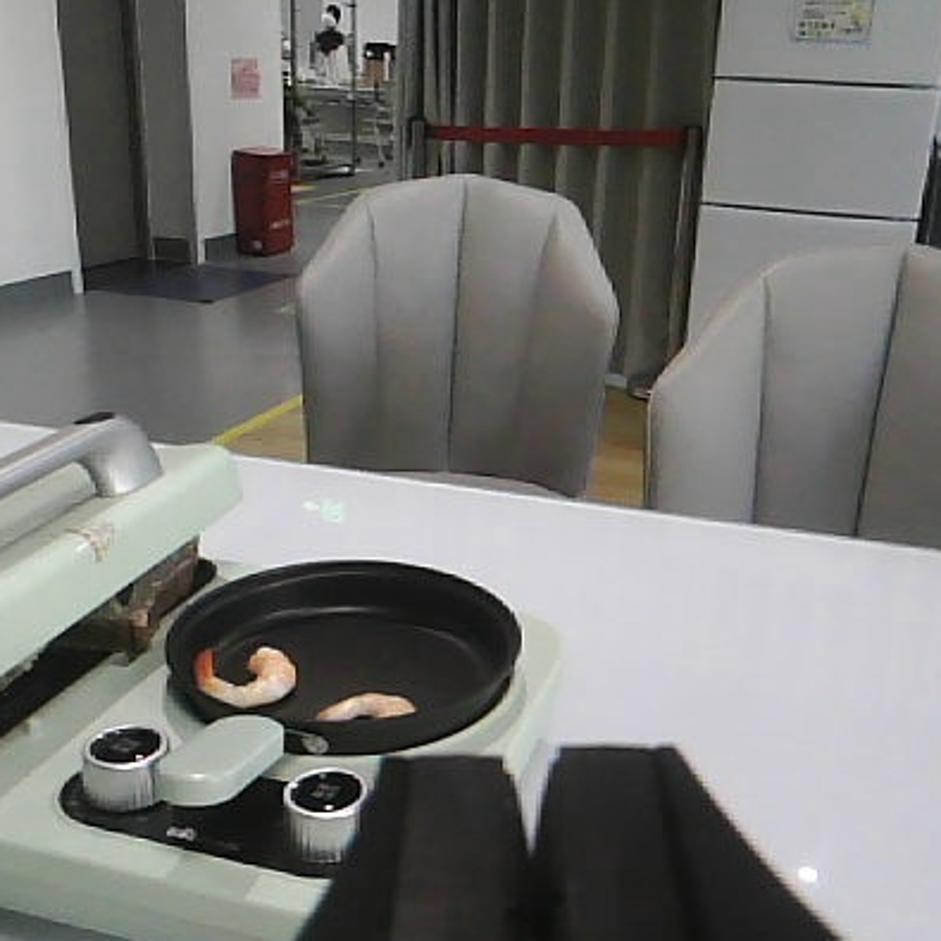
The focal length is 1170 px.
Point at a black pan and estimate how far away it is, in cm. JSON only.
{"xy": [363, 627], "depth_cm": 60.6}
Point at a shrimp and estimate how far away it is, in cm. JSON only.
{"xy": [275, 670], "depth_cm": 54.3}
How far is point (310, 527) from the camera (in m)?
0.880
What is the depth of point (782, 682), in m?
0.690
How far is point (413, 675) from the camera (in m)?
0.564
